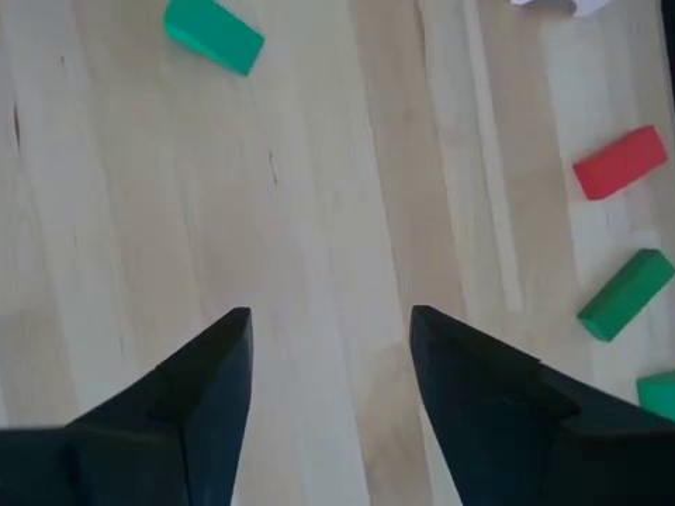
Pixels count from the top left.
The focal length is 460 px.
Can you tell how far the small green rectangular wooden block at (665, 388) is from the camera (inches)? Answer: The distance from the camera to the small green rectangular wooden block at (665, 388) is 13.6 inches.
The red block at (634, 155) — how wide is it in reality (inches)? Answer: The width across the red block at (634, 155) works out to 1.2 inches.
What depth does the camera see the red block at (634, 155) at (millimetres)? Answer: The camera is separated from the red block at (634, 155) by 332 millimetres.
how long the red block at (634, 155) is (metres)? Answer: The length of the red block at (634, 155) is about 0.063 metres.
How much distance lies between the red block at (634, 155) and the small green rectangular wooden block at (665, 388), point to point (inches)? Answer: Between the red block at (634, 155) and the small green rectangular wooden block at (665, 388), the distance is 7.0 inches.
